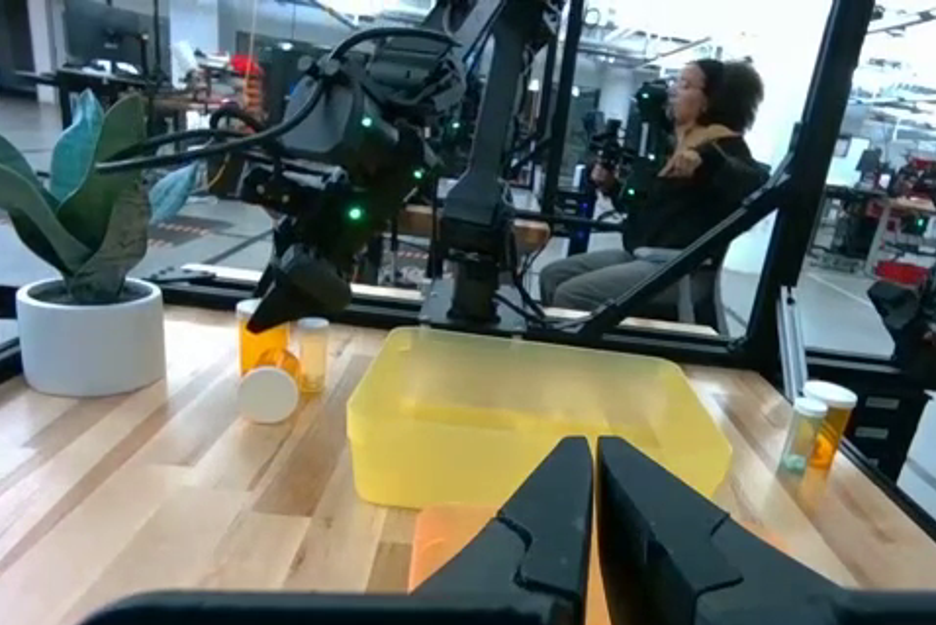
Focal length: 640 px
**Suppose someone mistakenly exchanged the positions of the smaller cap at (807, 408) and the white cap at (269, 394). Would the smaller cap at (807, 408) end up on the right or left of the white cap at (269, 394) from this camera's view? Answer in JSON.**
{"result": "left"}

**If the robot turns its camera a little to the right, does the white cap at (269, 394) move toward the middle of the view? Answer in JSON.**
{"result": "no"}

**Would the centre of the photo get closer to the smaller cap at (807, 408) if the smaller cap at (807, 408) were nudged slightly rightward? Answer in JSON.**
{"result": "no"}

